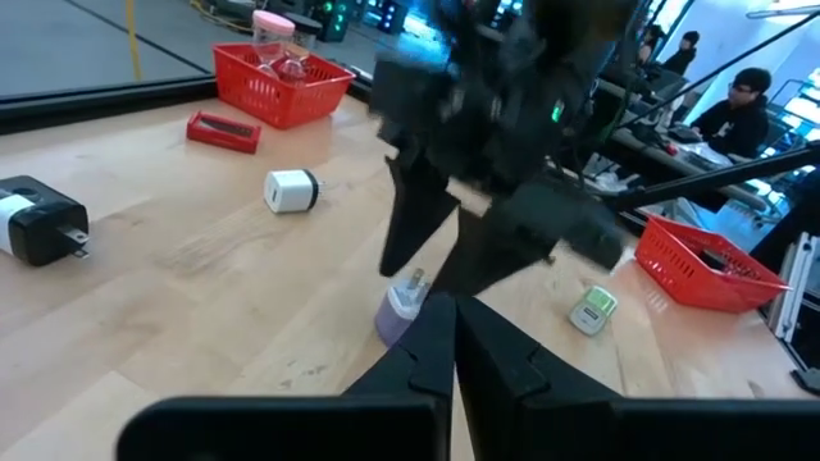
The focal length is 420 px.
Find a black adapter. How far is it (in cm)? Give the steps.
Position in the image: (44, 219)
Edge pixels: (44, 185), (44, 264)
Size in the image = 264 - 185 = 79 px
True size ≈ 4.3 cm
Depth = focal length × true size / size in the image = 420 × 4.3 / 79 = 22.9 cm
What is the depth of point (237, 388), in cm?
20.7
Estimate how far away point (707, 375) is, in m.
0.373
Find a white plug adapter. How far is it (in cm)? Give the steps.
Position in the image: (291, 185)
Edge pixels: (264, 192), (319, 189)
Size in the image = √((319 - 264)² + (192 - 189)²) = 55 px
True size ≈ 4.4 cm
Depth = focal length × true size / size in the image = 420 × 4.4 / 55 = 33.6 cm
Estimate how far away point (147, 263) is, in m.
0.248
